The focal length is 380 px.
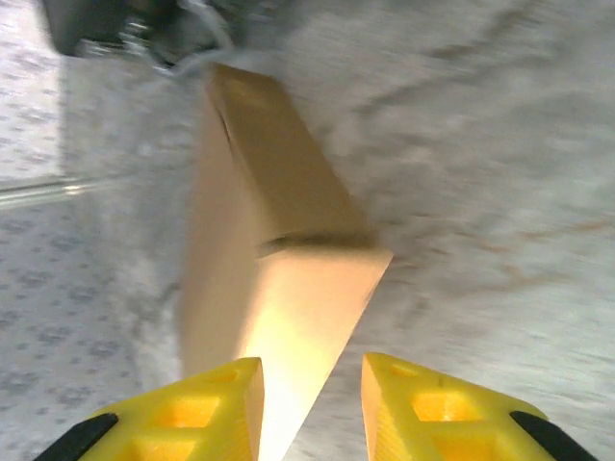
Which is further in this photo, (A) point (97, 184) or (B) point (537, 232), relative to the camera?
(A) point (97, 184)

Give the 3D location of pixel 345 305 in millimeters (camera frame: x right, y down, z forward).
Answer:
(15, 29, 145)

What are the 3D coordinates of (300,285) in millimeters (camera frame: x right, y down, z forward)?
(-2, 19, 132)

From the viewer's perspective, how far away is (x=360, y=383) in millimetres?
220

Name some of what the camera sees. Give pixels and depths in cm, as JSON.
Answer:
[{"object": "box", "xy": [269, 250], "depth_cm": 12.2}]

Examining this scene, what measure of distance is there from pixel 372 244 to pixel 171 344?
413 millimetres

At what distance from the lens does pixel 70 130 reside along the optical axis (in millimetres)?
620

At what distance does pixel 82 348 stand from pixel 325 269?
0.727 m

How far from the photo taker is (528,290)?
0.448ft

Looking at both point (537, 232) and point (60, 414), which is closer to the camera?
point (537, 232)

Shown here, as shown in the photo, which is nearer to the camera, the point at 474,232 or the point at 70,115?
the point at 474,232

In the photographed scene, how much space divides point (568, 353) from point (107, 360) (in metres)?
0.760

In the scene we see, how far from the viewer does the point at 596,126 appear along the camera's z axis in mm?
111

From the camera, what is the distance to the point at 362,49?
165mm

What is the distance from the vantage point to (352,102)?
0.579 ft

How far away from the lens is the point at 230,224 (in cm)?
15.6

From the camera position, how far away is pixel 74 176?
0.681 meters

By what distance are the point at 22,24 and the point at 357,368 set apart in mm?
603
